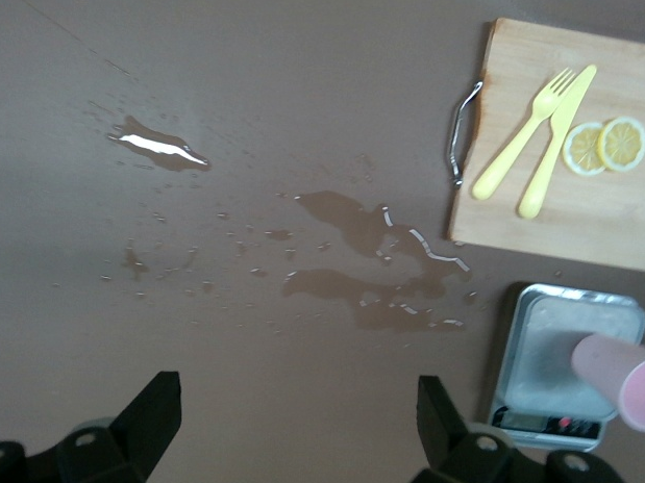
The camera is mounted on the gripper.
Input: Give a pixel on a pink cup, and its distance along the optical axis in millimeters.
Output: x=618, y=376, 383 mm
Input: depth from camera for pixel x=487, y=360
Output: 496 mm
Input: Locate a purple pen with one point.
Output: I can't answer that: there isn't a purple pen in the photo.
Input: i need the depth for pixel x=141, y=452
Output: 120 mm
